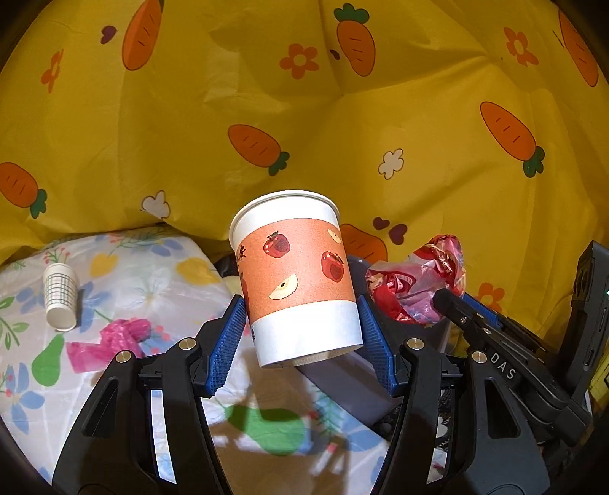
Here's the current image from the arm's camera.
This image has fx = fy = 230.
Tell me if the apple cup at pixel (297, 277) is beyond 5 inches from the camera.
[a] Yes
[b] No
b
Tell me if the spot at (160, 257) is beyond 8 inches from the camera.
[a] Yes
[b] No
a
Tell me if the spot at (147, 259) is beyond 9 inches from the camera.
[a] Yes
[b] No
a
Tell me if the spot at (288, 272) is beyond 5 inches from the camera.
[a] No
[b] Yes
a
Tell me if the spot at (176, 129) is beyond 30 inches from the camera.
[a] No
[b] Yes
a
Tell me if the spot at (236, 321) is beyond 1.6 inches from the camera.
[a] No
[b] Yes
b
